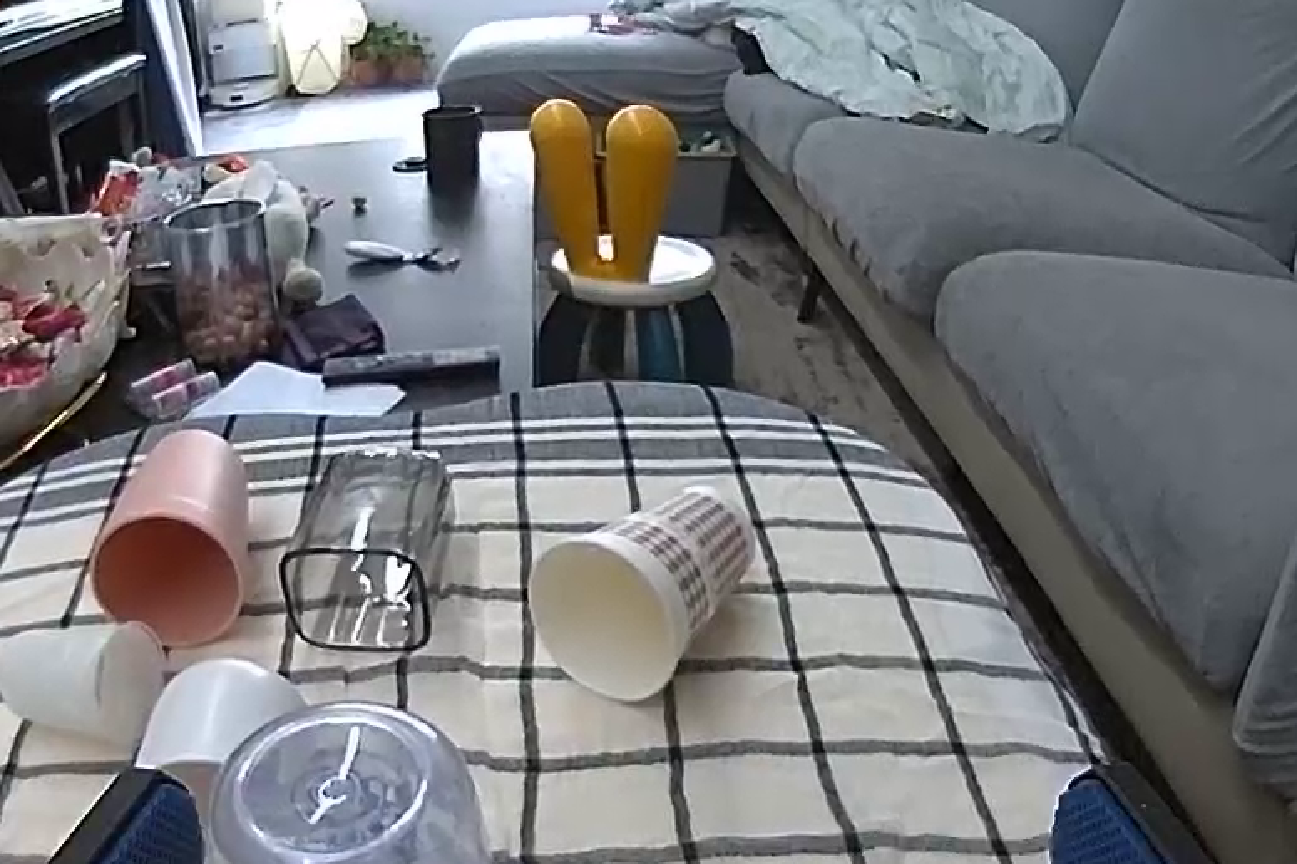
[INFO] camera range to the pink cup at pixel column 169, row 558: 17.8in
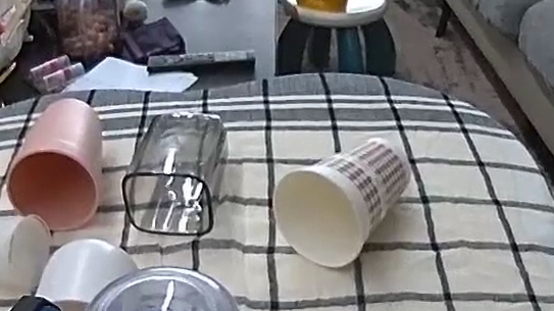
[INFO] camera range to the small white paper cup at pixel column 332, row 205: 16.2in
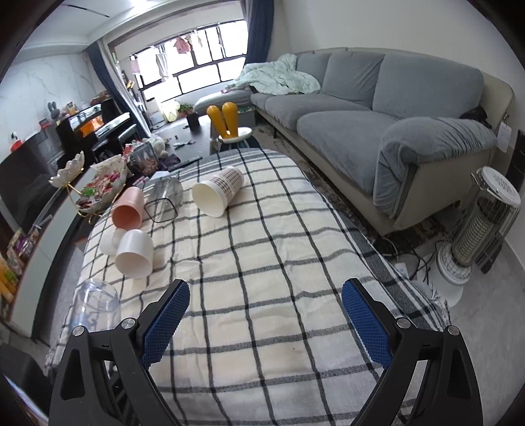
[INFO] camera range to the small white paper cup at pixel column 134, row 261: 10.5in
